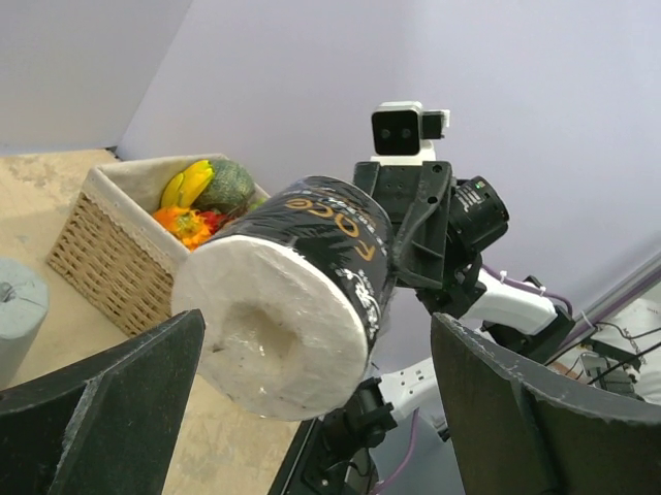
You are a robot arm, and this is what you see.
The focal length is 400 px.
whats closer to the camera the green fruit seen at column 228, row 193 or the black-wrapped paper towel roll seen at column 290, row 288 Going with the black-wrapped paper towel roll.
